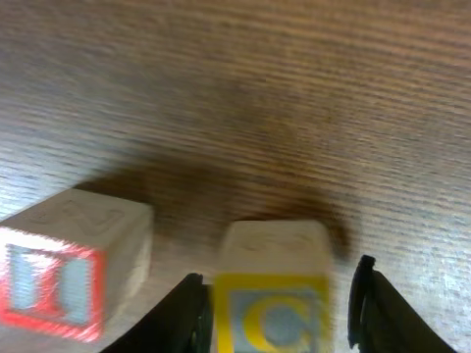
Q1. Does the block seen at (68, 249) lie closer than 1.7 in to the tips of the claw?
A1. No.

